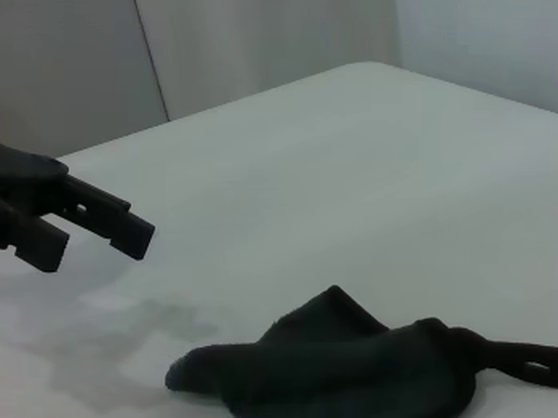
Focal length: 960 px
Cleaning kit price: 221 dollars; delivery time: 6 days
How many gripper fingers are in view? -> There are two gripper fingers in view.
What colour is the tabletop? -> white or pale grey
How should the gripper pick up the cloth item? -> pinch a raised fold, then lift gently
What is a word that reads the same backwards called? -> a palindrome
How far is pixel (133,170) from where the picture was taken? Reply in plain English. -> From the viewpoint of this photo, pixel (133,170) is 753 mm away.
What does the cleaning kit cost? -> The cleaning kit costs 221 dollars.
